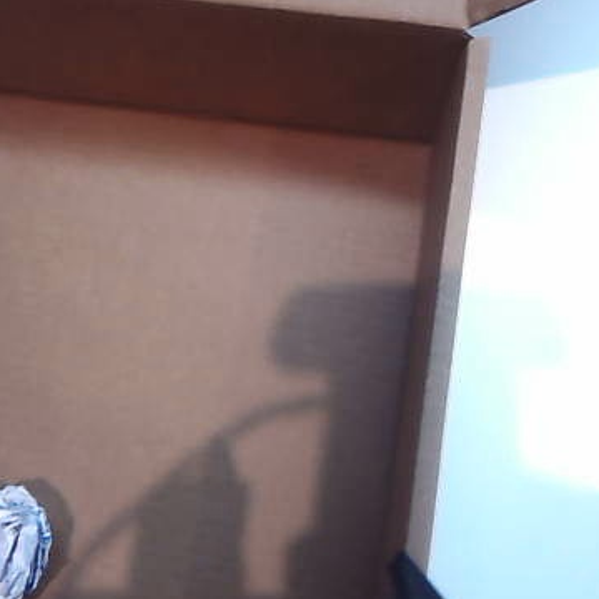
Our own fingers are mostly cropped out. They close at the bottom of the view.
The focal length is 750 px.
The box at pixel (95, 173) — how far ahead of the fingertips along the approach axis? roughly 0.17 m
Lateral shift needed to align the end effector with the box at pixel (95, 173)? 0.05 m to the left
